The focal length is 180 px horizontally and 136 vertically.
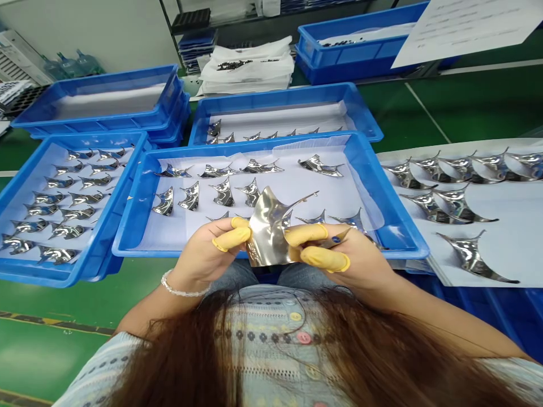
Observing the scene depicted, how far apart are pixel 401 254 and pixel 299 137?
371 millimetres

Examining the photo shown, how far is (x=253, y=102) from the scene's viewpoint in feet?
2.343

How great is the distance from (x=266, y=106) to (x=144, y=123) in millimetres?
488

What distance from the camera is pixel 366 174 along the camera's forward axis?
0.460m

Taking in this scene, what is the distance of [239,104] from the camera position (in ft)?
2.320

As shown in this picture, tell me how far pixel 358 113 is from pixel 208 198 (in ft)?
1.977

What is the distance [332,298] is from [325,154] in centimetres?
43.6

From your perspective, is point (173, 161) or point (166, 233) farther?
point (173, 161)

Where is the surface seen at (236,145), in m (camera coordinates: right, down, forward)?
(-0.094, -0.207, 0.467)

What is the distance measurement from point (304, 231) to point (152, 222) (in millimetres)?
397

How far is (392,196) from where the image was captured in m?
0.410

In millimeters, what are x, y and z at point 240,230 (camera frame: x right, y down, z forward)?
(-31, 35, 171)

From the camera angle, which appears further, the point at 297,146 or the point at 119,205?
the point at 297,146

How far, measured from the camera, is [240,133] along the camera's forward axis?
0.654 meters

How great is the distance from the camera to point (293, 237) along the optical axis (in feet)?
0.560

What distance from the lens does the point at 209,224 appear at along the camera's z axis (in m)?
0.202

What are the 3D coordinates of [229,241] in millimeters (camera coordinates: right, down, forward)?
(-41, 50, 168)

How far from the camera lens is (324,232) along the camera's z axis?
182 mm

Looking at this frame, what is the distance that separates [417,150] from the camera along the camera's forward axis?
57.4cm

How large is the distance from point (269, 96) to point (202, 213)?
66.2 cm

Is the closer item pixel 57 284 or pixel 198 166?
pixel 57 284
